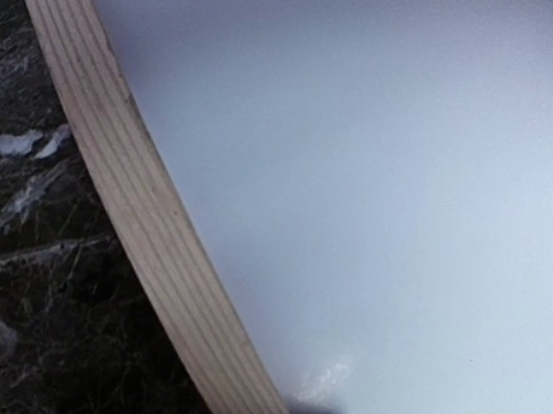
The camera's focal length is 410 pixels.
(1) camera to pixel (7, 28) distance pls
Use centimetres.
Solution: approx. 9 centimetres
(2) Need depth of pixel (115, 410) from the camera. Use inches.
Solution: approx. 3 inches
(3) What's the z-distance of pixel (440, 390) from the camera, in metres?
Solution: approx. 0.11 metres
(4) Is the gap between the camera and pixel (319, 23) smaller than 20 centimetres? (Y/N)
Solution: Y
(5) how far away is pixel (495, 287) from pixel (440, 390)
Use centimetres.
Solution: approx. 4 centimetres
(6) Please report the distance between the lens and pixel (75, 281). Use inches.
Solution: approx. 3 inches
